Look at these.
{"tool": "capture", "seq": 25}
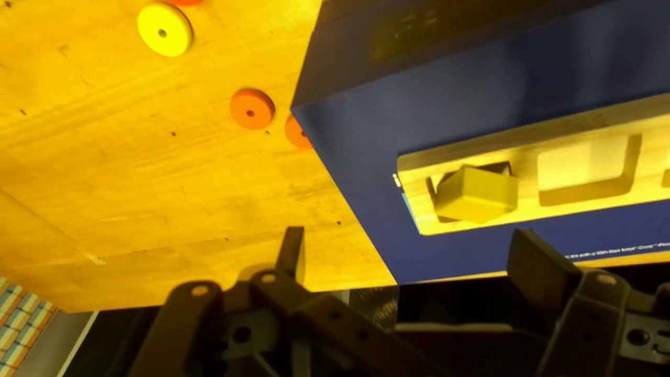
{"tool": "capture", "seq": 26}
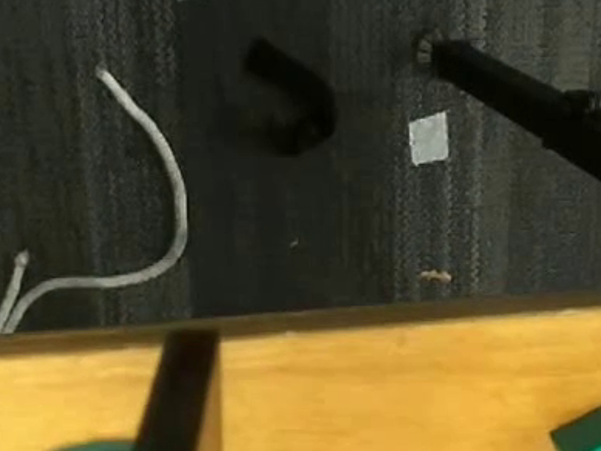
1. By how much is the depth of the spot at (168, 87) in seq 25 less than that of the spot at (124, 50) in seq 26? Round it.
98 cm
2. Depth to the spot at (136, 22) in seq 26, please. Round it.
Around 130 cm
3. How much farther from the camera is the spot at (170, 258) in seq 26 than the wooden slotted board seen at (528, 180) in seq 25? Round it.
121 cm
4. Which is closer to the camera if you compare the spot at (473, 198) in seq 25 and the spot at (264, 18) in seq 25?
The spot at (473, 198) in seq 25
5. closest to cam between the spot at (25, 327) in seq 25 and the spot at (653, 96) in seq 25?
The spot at (653, 96) in seq 25
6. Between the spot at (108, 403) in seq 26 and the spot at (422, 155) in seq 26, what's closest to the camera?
The spot at (108, 403) in seq 26
